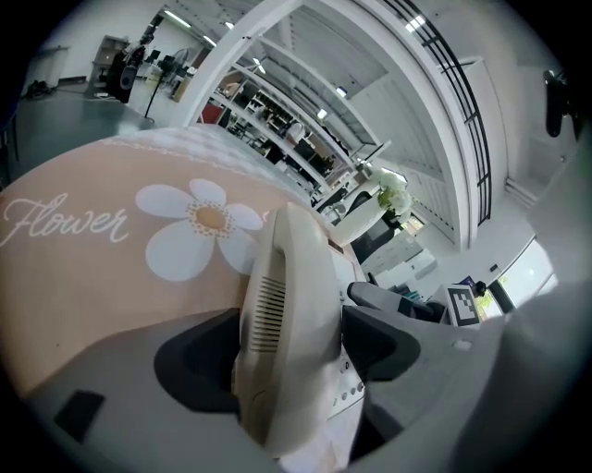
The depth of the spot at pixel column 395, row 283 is 278.9 cm.
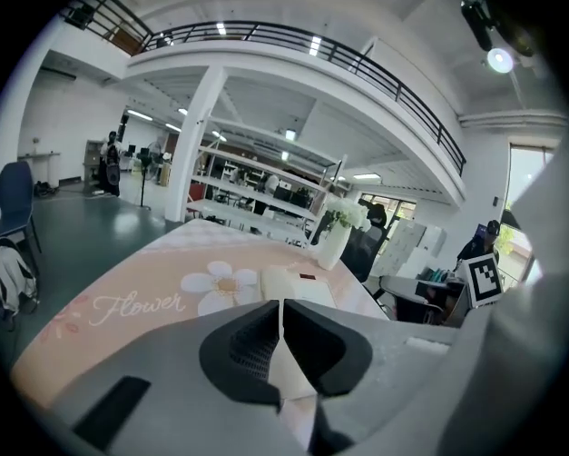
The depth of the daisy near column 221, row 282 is 27.1 cm.
